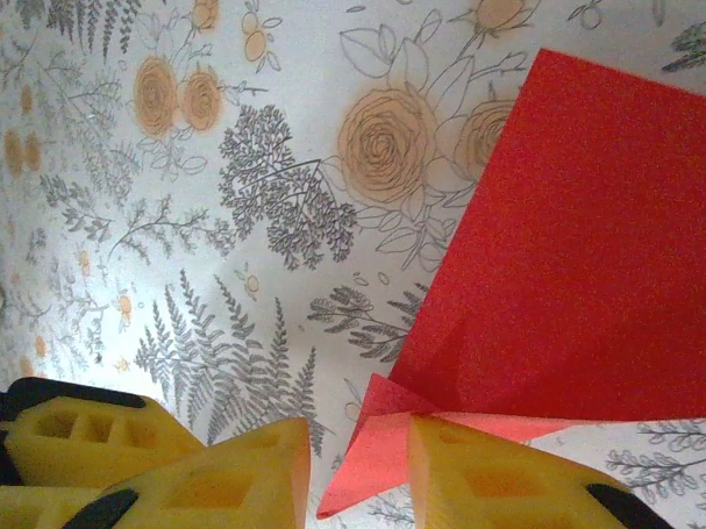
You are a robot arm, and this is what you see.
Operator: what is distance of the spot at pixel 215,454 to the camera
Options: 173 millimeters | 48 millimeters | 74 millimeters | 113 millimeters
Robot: 74 millimeters
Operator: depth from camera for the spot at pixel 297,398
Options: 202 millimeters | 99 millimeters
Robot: 202 millimeters
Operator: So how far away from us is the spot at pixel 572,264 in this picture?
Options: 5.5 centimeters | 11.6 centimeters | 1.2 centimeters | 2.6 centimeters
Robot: 11.6 centimeters
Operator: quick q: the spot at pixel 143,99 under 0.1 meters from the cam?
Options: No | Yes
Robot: No
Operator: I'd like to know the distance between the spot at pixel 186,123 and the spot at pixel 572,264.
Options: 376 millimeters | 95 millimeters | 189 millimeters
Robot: 189 millimeters
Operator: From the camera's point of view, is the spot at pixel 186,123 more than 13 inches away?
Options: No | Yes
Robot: No
